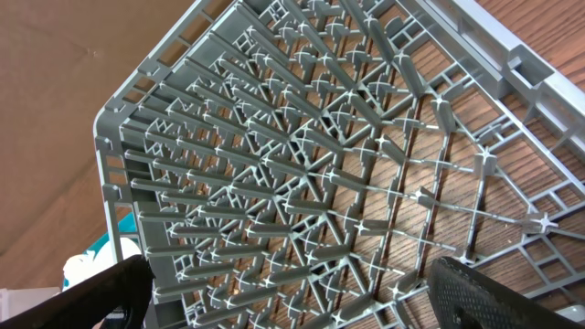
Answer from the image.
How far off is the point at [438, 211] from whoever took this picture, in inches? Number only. 11.2
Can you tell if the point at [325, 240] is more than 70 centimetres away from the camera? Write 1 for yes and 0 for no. 0
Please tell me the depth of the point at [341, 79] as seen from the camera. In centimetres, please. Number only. 33.4
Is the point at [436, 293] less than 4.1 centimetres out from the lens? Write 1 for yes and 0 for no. 0
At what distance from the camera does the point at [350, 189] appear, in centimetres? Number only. 31.5
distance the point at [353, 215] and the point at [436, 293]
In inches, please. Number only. 9.2
